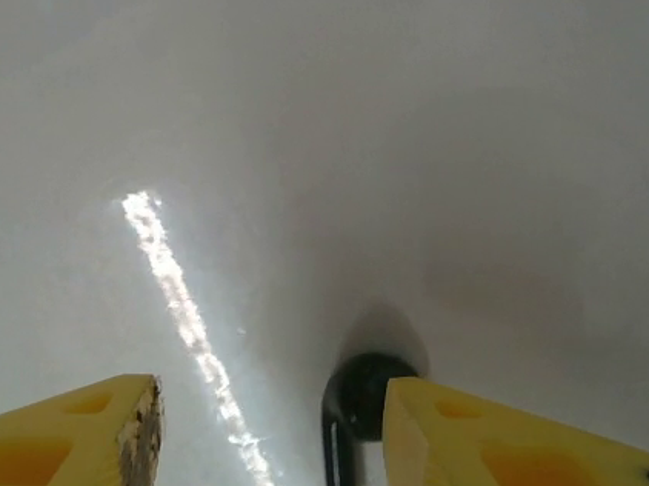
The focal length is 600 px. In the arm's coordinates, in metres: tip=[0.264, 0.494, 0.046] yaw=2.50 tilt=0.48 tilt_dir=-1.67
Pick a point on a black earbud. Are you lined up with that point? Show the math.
Black earbud: at (352, 403)
Where the gripper would land: (305, 351)
Gap right in the image: about 0.011 m
Gap up in the image: about -0.006 m
Image right, in the arm's axes = (cos(yaw), sin(yaw)) = (cos(2.50), sin(2.50)) = (-0.801, 0.598)
Image up, in the arm's axes = (-sin(yaw), cos(yaw)) = (-0.598, -0.801)
Move = gap right * image right + gap up * image up = 0.011 * (-0.801, 0.598) + (-0.006) * (-0.598, -0.801) = (-0.005, 0.011) m
Goal = tip + move = (0.264, 0.494) + (-0.005, 0.011) = (0.259, 0.505) m
Length of the move = sqrt((-0.005)^2 + 0.011^2) = 0.012 m
Lined up (within 0.02 m)? 0.012 < 0.02, so yes
